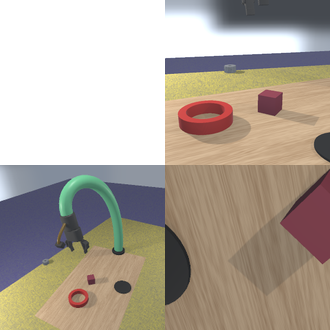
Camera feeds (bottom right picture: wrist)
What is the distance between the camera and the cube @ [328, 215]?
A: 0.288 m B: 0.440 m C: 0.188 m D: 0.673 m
A
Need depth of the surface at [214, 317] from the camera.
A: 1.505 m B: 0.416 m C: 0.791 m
B
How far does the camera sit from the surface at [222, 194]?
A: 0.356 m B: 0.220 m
A
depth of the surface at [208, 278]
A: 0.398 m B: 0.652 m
A
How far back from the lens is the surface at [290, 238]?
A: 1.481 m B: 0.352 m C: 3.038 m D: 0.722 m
B
